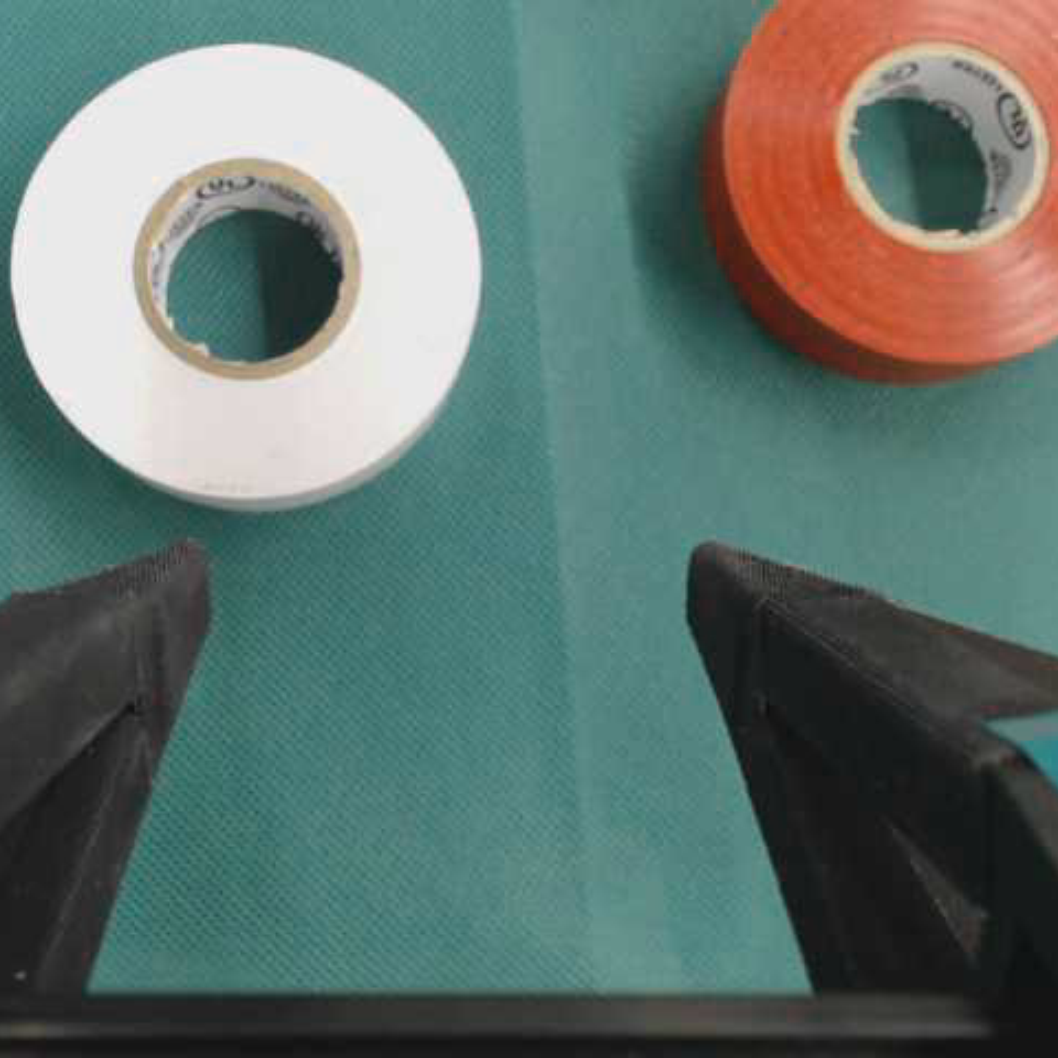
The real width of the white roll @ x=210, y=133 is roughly 3 in.
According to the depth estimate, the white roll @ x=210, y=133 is 9 in from the camera.
